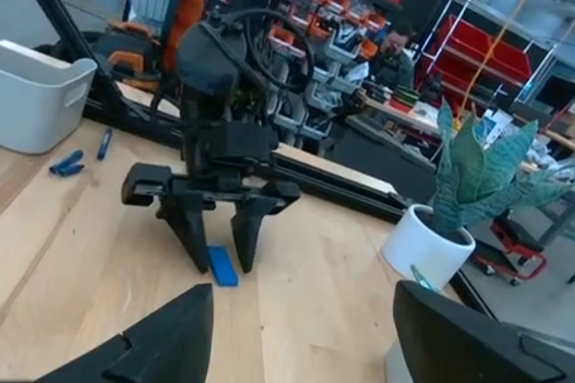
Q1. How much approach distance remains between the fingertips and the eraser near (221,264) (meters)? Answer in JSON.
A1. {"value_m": 0.27}

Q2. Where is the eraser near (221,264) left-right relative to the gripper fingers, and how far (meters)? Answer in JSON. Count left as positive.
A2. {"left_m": 0.05}

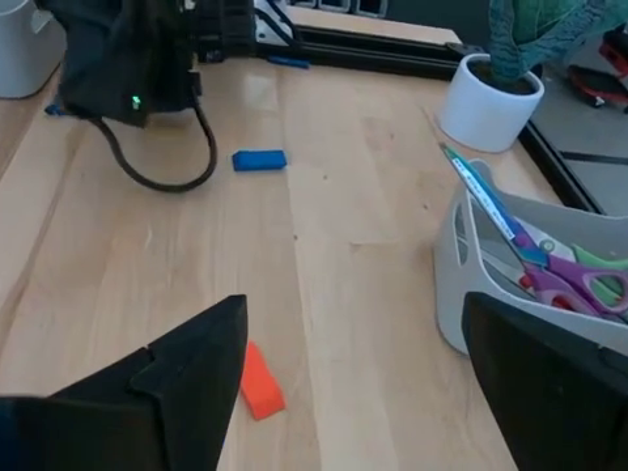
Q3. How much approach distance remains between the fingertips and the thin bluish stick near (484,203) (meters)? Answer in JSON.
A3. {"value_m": 0.19}

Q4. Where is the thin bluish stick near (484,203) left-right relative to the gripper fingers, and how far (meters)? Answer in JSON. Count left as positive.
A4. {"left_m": -0.11}

